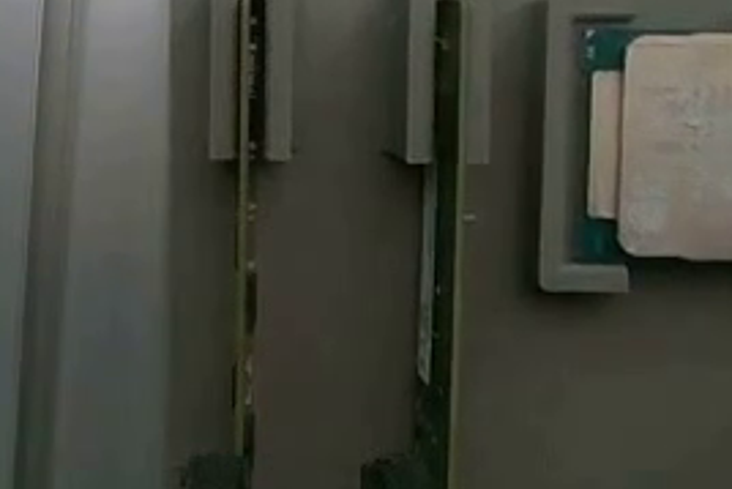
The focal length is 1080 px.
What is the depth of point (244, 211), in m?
0.201
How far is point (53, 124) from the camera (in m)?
0.228
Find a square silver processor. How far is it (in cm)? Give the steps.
Position in the image: (716, 127)
Opposite edges: (713, 261), (720, 34)
Apparent size = sqrt((720 - 713)**2 + (261 - 34)**2) = 227 px
Actual size ~ 4.4 cm
Depth = focal length * actual size / apparent size = 1080 * 4.4 / 227 = 20.9 cm
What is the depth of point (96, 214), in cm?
22.7
